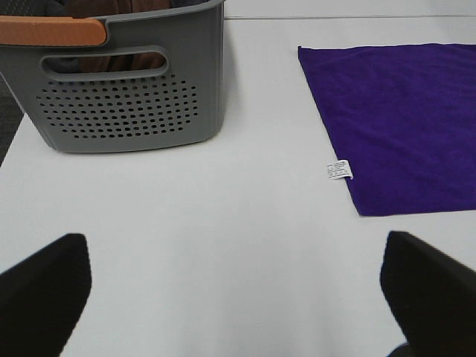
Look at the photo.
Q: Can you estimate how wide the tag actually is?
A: 0.027 meters
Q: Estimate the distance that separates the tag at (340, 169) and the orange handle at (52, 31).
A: 0.339 meters
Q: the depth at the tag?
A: 0.455 meters
